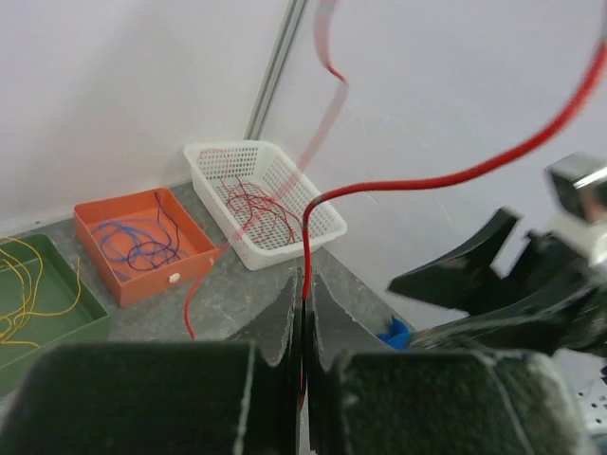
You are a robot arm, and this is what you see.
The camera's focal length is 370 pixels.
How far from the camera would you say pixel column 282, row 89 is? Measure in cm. Pixel column 282, row 89 sits about 90.4 centimeters away.
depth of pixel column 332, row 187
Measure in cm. 91.2 centimeters from the camera.
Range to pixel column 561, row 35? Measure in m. Around 0.568 meters.
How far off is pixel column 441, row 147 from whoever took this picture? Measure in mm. It's roughly 729 millimeters from the lens.
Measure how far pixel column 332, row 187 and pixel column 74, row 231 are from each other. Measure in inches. 21.8 inches or so.
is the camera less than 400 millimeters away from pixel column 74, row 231 no
